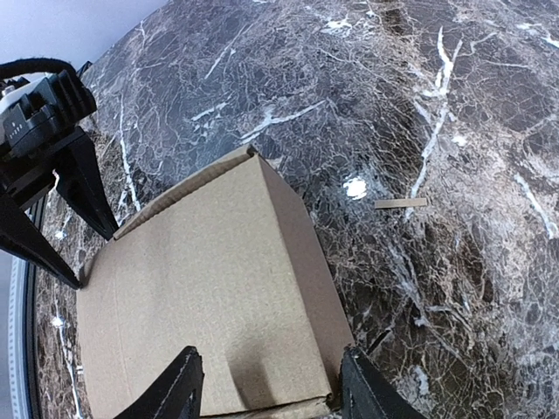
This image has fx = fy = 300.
Is the plain brown paper box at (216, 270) within a radius of 5.5 centimeters around the gripper fingertips? Write 1 for yes and 0 for no.
=> 1
